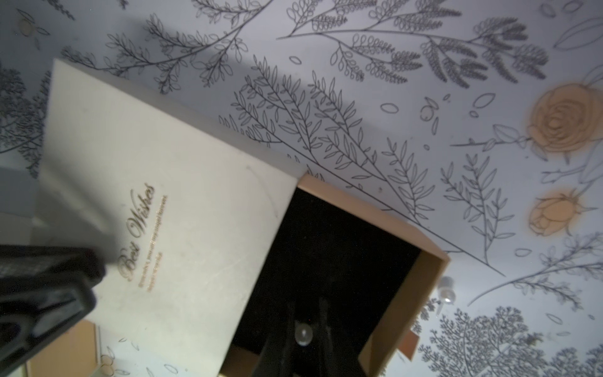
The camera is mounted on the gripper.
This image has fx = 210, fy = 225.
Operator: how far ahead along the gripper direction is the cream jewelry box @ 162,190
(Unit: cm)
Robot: 0.7 centimetres
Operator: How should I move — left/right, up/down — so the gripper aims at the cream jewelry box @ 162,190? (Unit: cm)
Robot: Left by 5.4 centimetres and up by 5.2 centimetres
